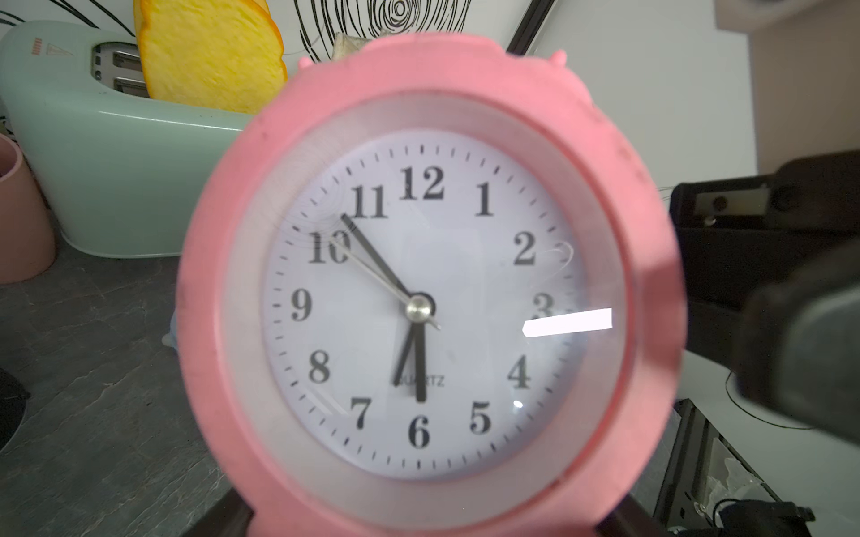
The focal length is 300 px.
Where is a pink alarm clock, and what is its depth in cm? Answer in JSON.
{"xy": [431, 304], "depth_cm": 7.0}
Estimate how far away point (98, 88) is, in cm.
22.2
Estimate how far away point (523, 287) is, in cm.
6.8
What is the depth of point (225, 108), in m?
0.28
